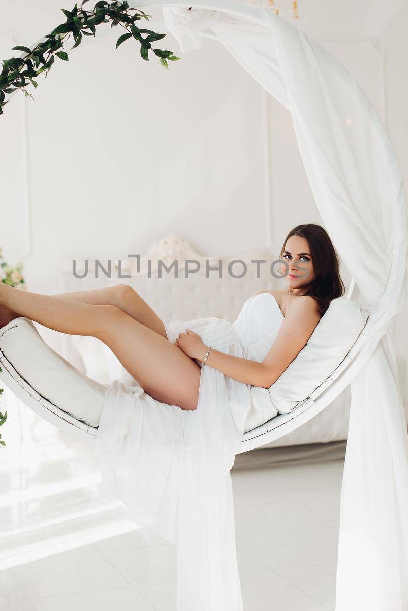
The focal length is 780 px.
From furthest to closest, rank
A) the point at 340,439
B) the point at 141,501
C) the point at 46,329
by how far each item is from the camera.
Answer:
the point at 46,329 → the point at 340,439 → the point at 141,501

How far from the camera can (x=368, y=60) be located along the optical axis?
625 centimetres

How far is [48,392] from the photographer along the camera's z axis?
2.38 meters

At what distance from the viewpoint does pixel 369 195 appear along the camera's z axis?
8.61 ft

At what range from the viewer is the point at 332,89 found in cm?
259

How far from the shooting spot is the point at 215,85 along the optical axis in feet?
19.5

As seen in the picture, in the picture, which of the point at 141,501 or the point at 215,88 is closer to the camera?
the point at 141,501

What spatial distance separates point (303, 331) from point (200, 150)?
3579mm

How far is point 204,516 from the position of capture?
2.39 metres

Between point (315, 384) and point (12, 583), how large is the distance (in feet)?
4.47

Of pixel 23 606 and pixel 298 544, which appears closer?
pixel 23 606

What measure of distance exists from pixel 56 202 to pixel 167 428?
3.57 metres

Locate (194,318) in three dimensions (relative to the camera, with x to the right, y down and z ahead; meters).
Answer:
(-0.07, 0.09, 5.82)

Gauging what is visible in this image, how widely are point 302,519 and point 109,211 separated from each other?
301 centimetres

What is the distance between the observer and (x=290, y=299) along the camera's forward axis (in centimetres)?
296

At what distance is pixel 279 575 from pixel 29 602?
92cm

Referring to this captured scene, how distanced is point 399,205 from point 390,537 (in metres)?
1.06

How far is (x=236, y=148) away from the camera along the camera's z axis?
6.03m

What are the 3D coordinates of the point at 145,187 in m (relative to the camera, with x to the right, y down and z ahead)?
(-0.44, -0.90, 5.84)

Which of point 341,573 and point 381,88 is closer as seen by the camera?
point 341,573

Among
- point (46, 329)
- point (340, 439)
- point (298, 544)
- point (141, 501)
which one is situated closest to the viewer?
point (141, 501)

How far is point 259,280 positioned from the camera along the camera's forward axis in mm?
5890

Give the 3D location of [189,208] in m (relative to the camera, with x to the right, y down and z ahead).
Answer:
(-0.11, -0.75, 5.93)
